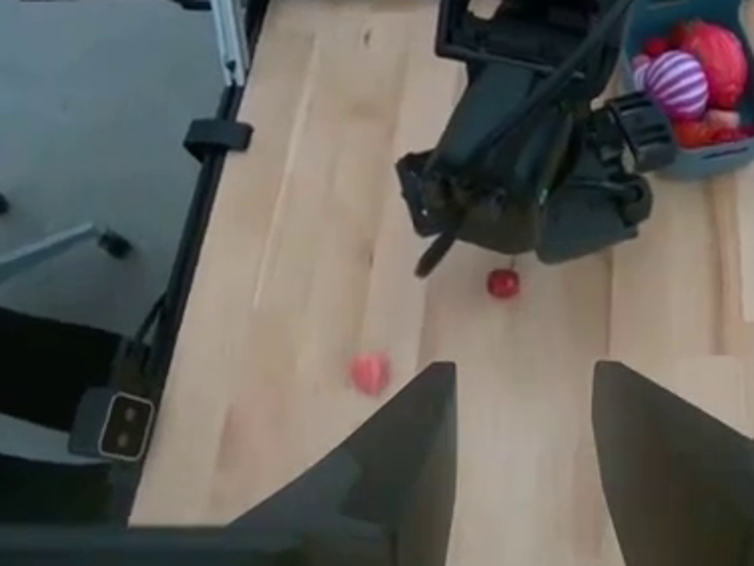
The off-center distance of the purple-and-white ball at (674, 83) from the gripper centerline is 13.8 cm to the right.
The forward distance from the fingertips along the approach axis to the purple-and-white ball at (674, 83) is 39.8 cm.
